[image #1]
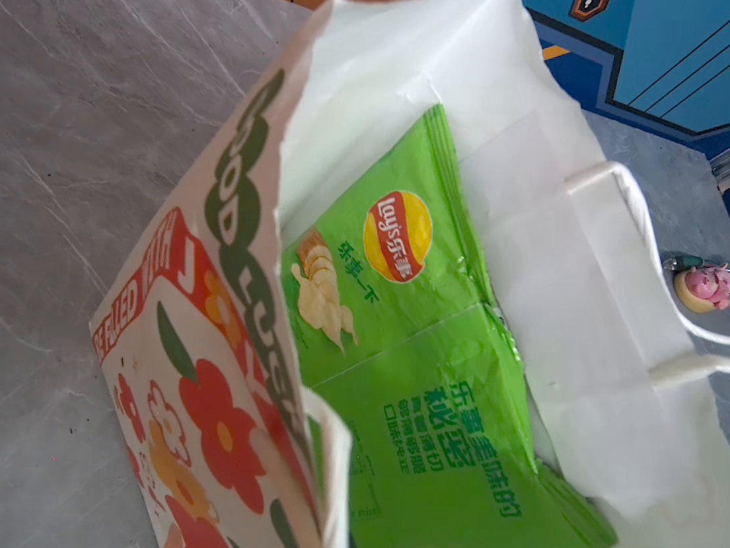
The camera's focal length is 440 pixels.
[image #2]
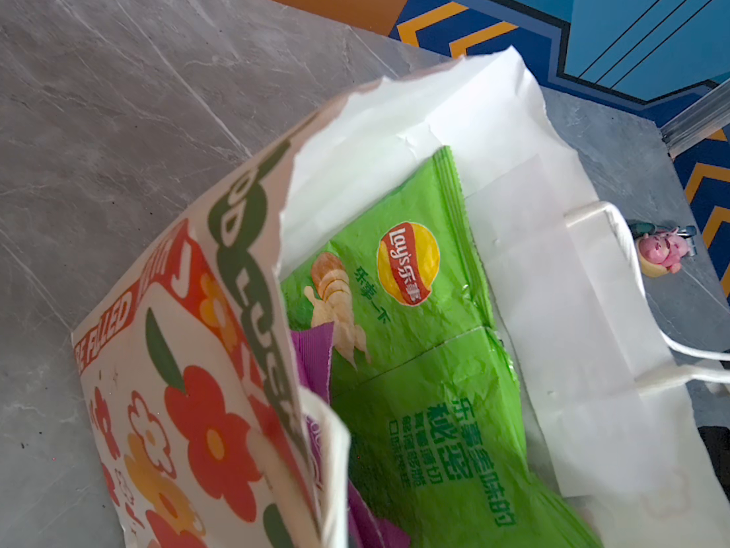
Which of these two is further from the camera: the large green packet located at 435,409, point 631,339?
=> the large green packet located at 435,409
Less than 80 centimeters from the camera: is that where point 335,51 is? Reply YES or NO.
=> YES
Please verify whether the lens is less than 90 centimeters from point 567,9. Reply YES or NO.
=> YES
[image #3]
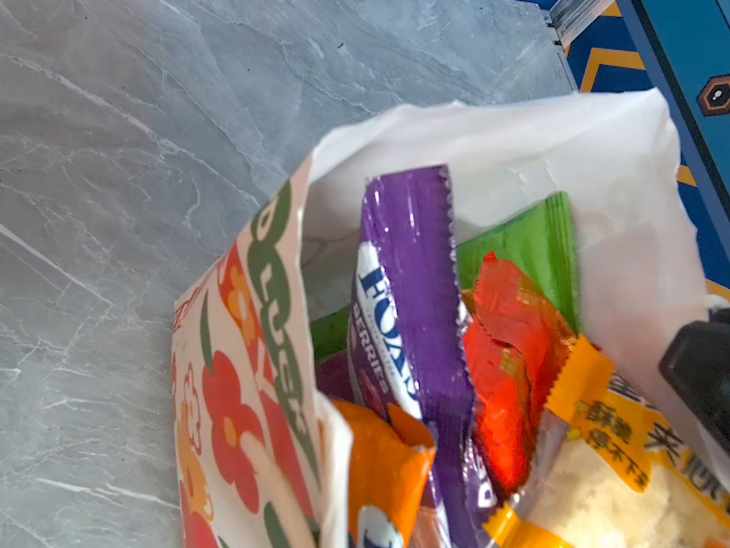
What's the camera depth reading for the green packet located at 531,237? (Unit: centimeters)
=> 18.9 centimeters
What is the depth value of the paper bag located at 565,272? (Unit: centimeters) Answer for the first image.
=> 17.5 centimeters
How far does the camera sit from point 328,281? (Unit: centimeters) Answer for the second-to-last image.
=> 24.4 centimeters
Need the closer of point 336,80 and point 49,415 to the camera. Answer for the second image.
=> point 49,415
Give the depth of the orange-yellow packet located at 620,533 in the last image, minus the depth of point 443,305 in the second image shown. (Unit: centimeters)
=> -7.7 centimeters
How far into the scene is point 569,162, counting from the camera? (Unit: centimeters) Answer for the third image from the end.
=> 17.5 centimeters
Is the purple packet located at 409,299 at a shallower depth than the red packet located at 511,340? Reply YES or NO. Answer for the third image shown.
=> YES
